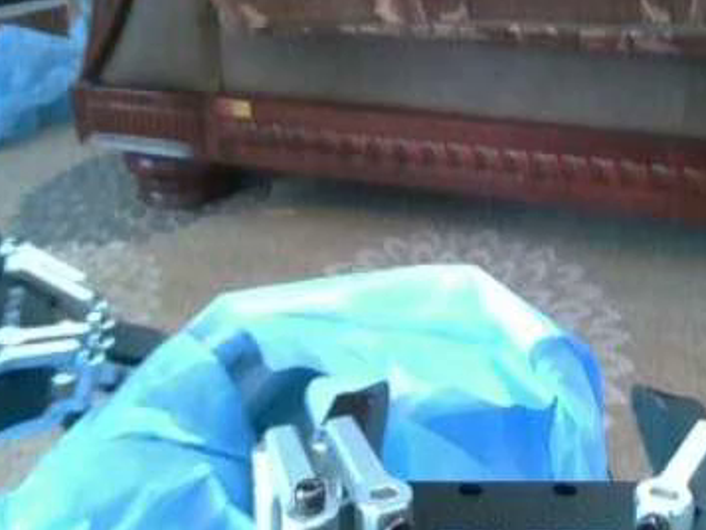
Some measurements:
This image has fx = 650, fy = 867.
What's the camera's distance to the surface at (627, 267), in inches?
~34.3 inches.

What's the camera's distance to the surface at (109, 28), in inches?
~40.4 inches.

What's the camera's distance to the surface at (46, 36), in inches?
~55.7 inches.

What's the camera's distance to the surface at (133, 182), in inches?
~48.3 inches.

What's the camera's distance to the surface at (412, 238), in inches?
~39.0 inches.

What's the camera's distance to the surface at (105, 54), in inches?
~41.3 inches.

